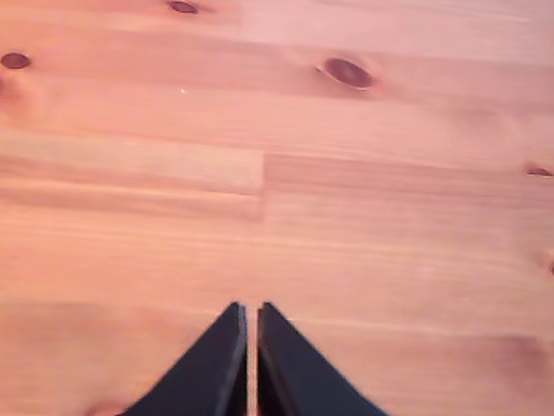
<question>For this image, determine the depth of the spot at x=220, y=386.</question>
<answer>9.9 centimeters.</answer>
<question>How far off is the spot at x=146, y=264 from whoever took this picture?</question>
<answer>29.8 centimeters.</answer>
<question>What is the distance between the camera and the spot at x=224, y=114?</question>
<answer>37.1 centimeters.</answer>
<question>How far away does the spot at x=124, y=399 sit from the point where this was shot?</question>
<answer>25.6 centimeters.</answer>
